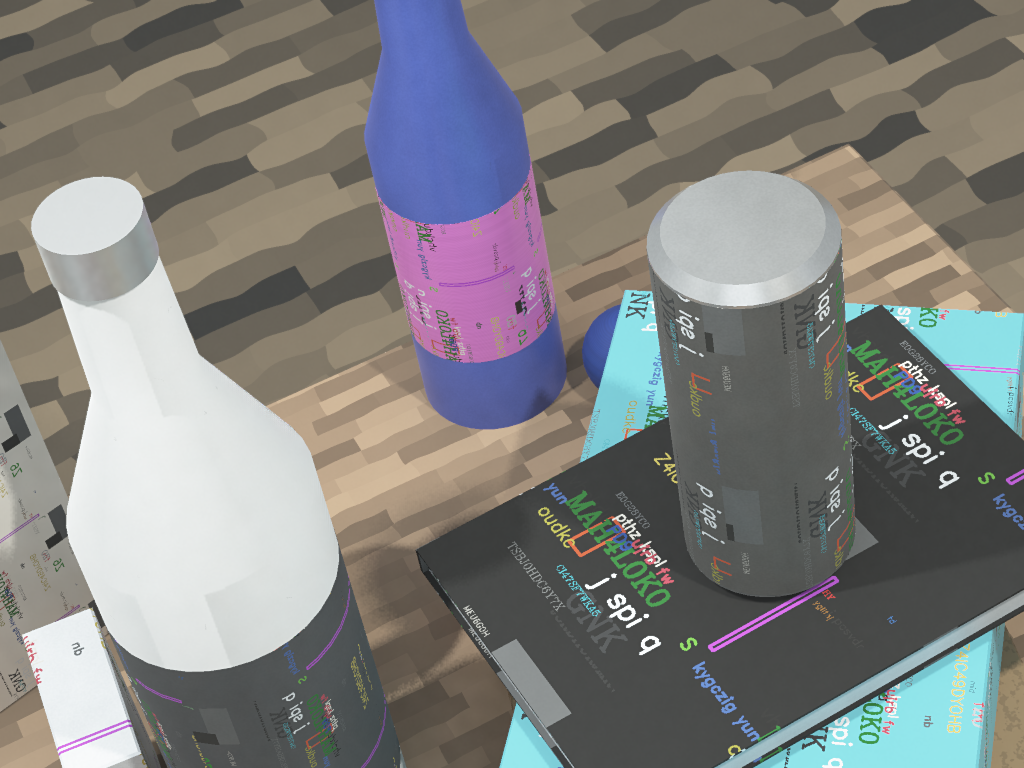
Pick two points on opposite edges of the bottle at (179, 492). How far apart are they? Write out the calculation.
Actual size ≈ 7.4 cm
Endpoints: (67, 527), (310, 452)
Size in the image = sqrt((310 - 67)^2 + (527 - 452)^2) = 254 px
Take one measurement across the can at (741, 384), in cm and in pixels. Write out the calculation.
Actual size ≈ 5.2 cm
Endpoints: (665, 388), (848, 379)
Size in the image = sqrt((848 - 665)^2 + (388 - 379)^2) = 183 px
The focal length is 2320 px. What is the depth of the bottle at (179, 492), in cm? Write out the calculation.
Distance from the camera = focal length * actual size / size in the image = 2320 * 7.4 / 254 = 67.6 cm
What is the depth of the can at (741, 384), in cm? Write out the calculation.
Distance from the camera = focal length * actual size / size in the image = 2320 * 5.2 / 183 = 65.9 cm
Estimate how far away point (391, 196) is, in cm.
86.8
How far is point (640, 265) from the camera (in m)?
1.002
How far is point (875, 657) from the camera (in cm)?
69.1
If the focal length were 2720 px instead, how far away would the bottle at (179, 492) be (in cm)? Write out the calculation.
Distance from the camera = focal length * actual size / size in the image = 2720 * 7.4 / 254 = 79.2 cm
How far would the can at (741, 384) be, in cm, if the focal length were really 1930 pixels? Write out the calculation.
Distance from the camera = focal length * actual size / size in the image = 1930 * 5.2 / 183 = 54.8 cm
